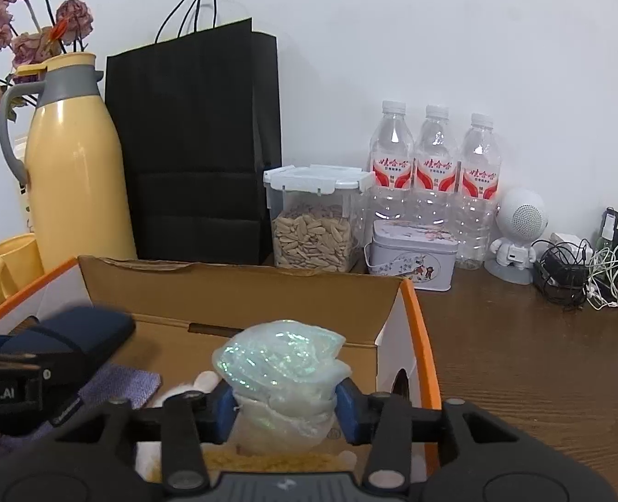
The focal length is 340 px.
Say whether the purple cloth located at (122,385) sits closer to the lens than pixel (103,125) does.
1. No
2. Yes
2
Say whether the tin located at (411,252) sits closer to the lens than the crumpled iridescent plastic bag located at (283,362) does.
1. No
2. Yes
1
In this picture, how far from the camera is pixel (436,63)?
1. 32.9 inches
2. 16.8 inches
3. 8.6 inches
2
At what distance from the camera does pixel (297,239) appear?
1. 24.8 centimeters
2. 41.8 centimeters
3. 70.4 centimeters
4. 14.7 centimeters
2
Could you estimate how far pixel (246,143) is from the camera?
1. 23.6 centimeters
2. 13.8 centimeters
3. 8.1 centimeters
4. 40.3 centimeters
4
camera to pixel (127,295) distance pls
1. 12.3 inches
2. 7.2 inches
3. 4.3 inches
1
